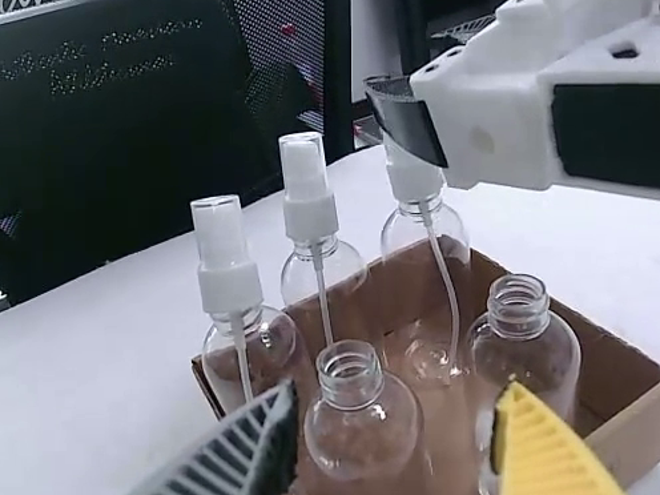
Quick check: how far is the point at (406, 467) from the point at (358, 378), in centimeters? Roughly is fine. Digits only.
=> 4
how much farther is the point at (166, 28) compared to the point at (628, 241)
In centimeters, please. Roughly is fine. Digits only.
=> 15
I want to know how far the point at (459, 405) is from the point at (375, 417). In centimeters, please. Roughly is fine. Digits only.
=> 13
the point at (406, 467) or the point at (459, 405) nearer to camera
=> point at (406, 467)
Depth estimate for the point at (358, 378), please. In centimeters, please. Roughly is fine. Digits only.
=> 18
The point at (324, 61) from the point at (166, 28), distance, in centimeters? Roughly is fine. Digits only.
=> 19
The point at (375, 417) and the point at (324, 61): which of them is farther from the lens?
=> point at (324, 61)
